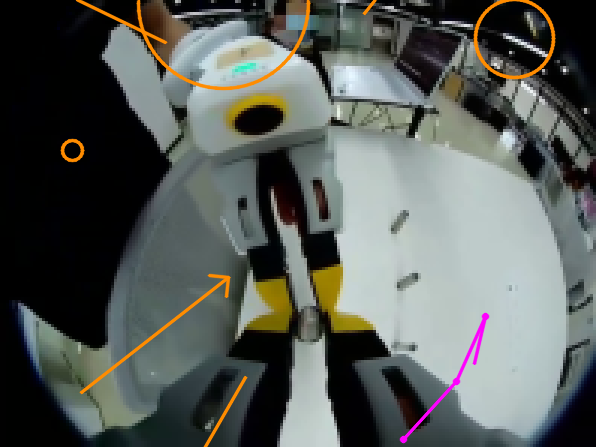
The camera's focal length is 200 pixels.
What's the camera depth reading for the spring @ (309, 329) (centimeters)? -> Roughly 11 cm
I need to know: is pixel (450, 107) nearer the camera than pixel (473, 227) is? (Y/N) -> N
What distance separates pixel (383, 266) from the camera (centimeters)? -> Roughly 31 cm
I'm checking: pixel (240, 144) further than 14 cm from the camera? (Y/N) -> N
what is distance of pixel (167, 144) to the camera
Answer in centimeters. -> Roughly 171 cm
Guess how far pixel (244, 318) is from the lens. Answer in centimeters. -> Roughly 27 cm
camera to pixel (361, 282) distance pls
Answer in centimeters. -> Roughly 30 cm
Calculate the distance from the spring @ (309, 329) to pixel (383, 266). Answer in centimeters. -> Roughly 24 cm
